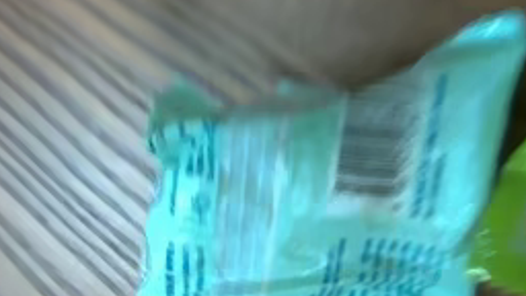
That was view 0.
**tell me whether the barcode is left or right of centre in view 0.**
right

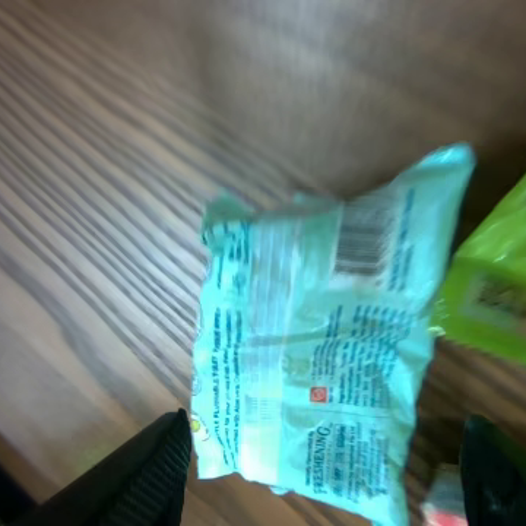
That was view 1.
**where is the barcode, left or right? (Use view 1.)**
right

